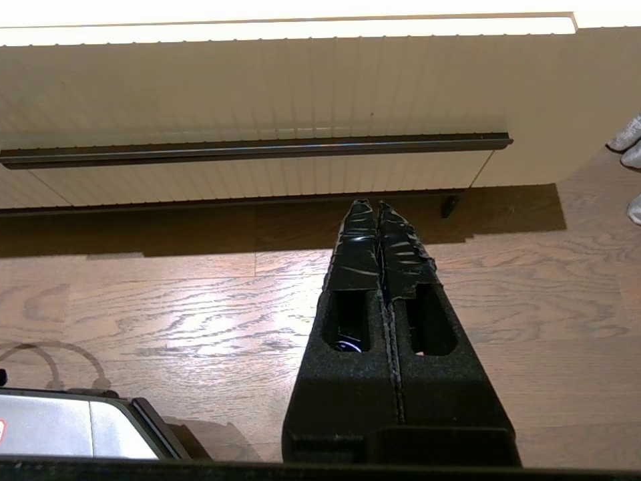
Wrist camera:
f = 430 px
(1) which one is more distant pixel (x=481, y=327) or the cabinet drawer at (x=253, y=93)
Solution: pixel (x=481, y=327)
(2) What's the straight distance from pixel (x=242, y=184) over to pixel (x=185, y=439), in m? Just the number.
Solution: 0.386
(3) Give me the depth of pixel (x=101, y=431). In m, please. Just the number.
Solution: 0.422
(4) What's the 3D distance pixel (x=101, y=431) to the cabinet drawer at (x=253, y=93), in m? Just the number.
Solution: 0.358
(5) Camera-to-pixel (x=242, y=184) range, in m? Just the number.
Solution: 0.600
